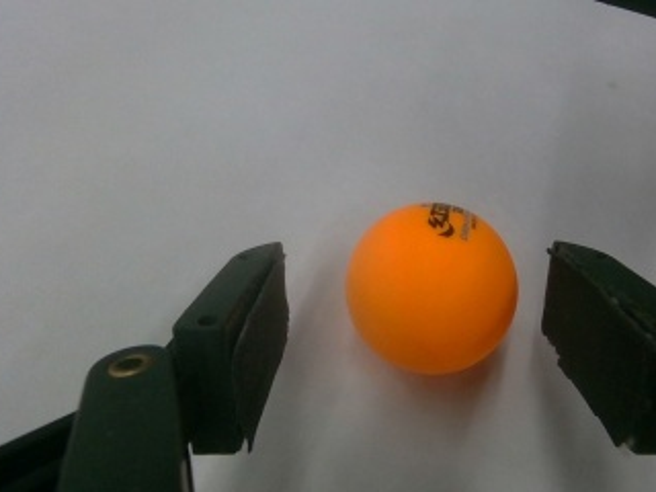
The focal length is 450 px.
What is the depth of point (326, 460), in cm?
10.1
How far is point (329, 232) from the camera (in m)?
0.139
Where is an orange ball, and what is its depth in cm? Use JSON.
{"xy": [433, 281], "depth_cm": 8.8}
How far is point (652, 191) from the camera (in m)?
0.169
